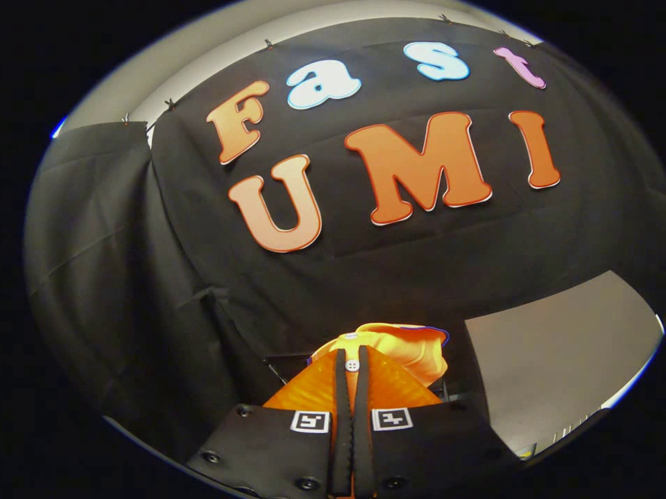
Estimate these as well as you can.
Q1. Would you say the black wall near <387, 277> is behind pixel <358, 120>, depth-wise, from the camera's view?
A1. Yep.

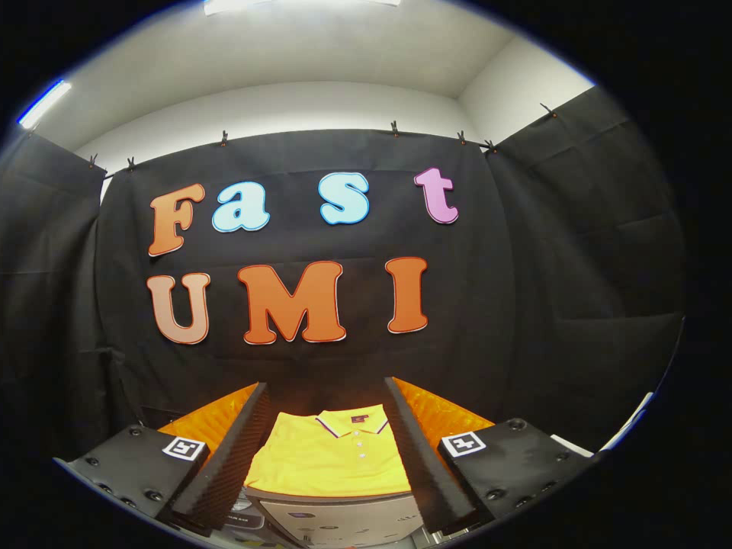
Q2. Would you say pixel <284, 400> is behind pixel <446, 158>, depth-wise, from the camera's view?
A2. Nope.

